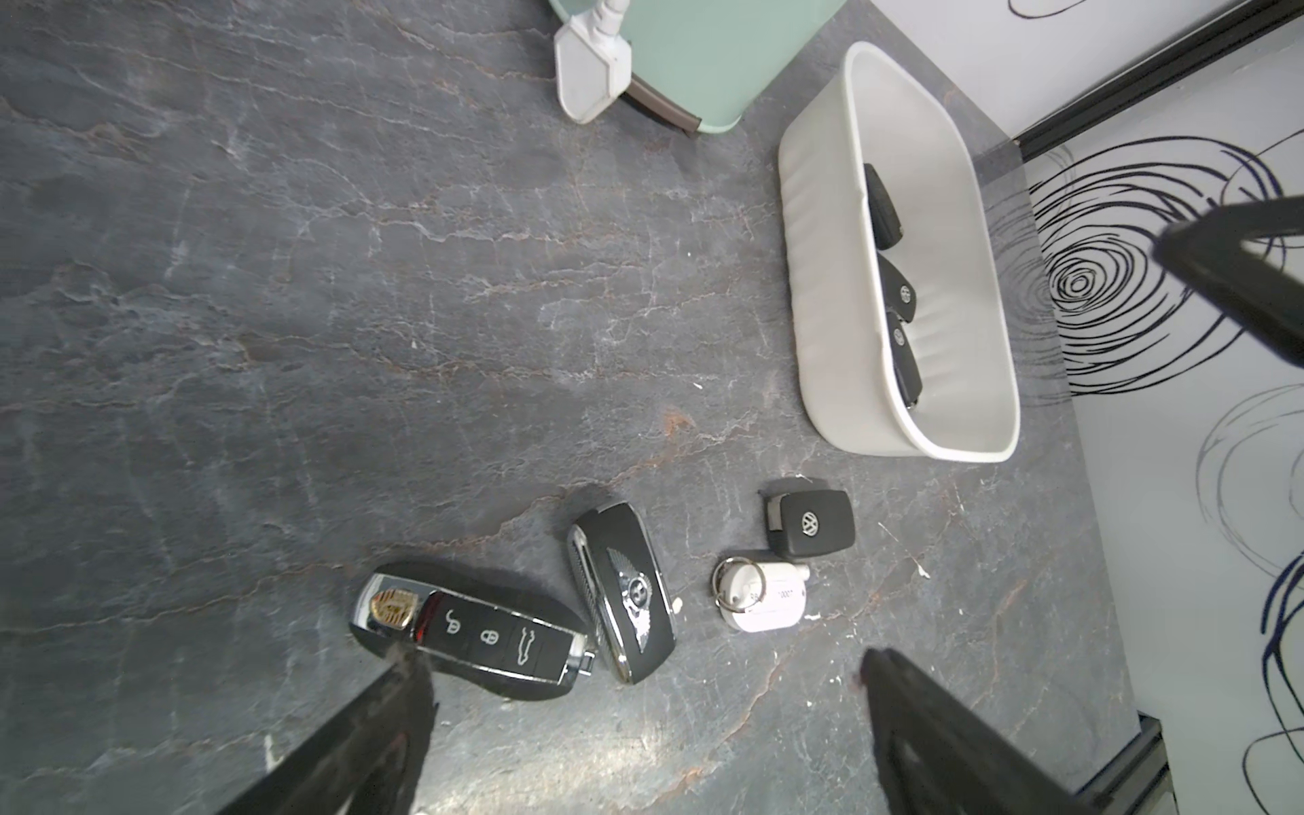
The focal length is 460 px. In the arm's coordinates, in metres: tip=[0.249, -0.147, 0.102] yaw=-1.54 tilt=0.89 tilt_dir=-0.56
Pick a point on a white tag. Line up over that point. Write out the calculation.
White tag: pixel (765, 599)
Where the gripper would land: (522, 614)
Offset right in the picture ≈ 0.124 m
Offset up in the picture ≈ -0.006 m (measured parallel to the ground, though from here the point appears above the landing spot)
Picture right, in the arm's axes = (cos(yaw), sin(yaw)) = (cos(-1.54), sin(-1.54)) = (0.031, -1.000)
Picture up, in the arm's axes = (-sin(yaw), cos(yaw)) = (1.000, 0.031)
Move = offset right · picture right + offset up · picture up = 0.124 · (0.031, -1.000) + (-0.006) · (1.000, 0.031) = (-0.002, -0.124) m
Target = tip + move = (0.249, -0.147) + (-0.002, -0.124) = (0.247, -0.271) m
Distance to move = √((-0.002)² + (-0.124)²) = 0.124 m
Lined up before the move (within 0.02 m)? 0.124 ≥ 0.02, so no
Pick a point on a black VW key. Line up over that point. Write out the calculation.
Black VW key: pixel (811, 527)
Where the gripper would land: (522, 614)
Offset right in the picture ≈ 0.159 m
Offset up in the picture ≈ 0.027 m
Picture right, in the arm's axes = (cos(yaw), sin(yaw)) = (cos(-1.54), sin(-1.54)) = (0.031, -1.000)
Picture up, in the arm's axes = (-sin(yaw), cos(yaw)) = (1.000, 0.031)
Move = offset right · picture right + offset up · picture up = 0.159 · (0.031, -1.000) + 0.027 · (1.000, 0.031) = (0.032, -0.158) m
Target = tip + move = (0.249, -0.147) + (0.032, -0.158) = (0.281, -0.305) m
Distance to move = √(0.032² + (-0.158)²) = 0.161 m
Lined up before the move (within 0.02 m)? 0.161 ≥ 0.02, so no
